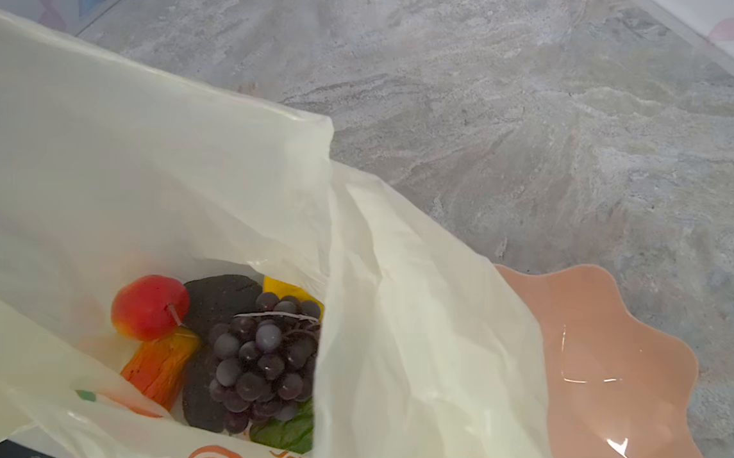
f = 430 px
how far is it the surface at (166, 55) to the surface at (618, 241)
Reply in plain English. Answer: 53.1 centimetres
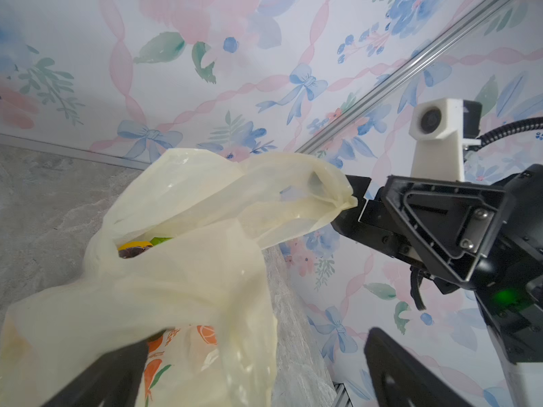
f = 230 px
how far is it the surface at (243, 38) to the surface at (466, 248)
Reply in plain English. Answer: 45.8 centimetres
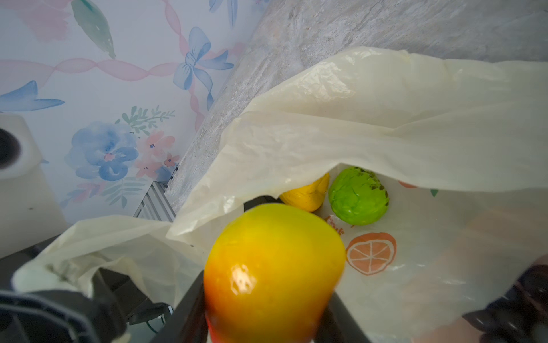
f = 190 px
how far is it the surface at (65, 197) to the surface at (207, 135)
Reply in plain English. Answer: 36.1 centimetres
